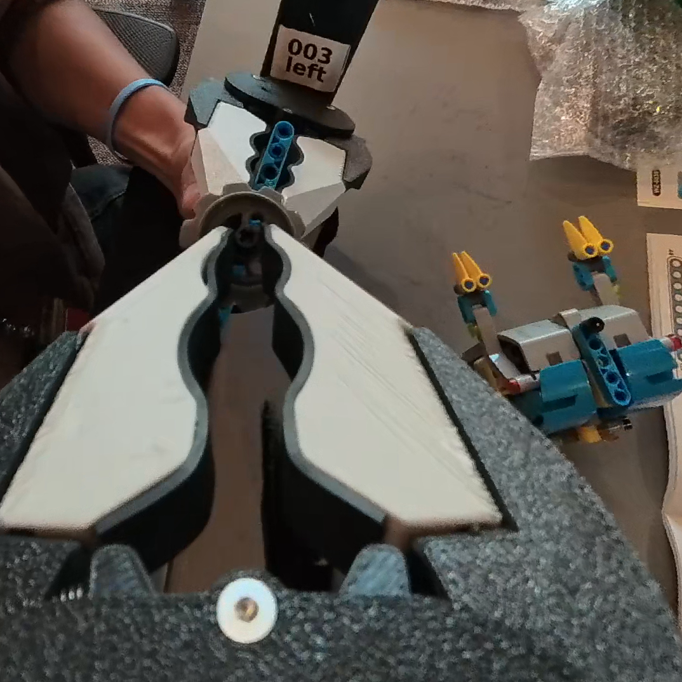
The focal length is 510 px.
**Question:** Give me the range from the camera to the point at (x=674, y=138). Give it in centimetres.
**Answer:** 37.8

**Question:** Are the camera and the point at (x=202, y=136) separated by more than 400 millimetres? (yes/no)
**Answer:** no

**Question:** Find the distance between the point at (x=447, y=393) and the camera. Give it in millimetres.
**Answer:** 87

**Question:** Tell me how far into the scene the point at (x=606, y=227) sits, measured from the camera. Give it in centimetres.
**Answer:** 39.8

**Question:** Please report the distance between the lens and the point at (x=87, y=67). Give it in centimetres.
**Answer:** 34.0

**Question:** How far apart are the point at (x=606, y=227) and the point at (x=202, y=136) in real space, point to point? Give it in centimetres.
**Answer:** 31.8

